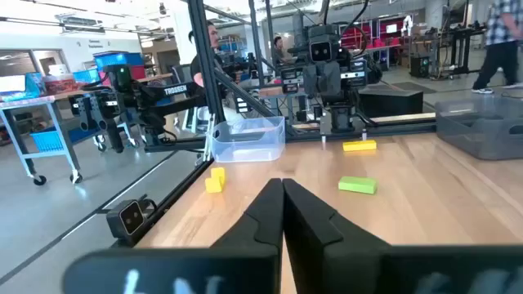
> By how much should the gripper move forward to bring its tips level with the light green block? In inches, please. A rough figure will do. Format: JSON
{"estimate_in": 12}
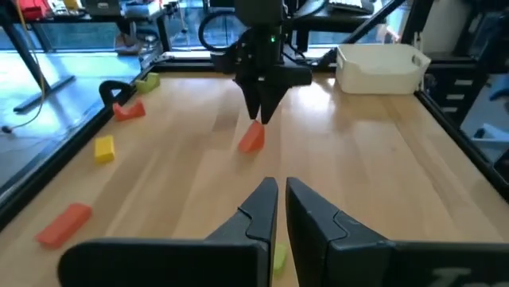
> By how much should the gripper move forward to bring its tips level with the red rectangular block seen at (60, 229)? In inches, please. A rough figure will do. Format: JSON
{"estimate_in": 7}
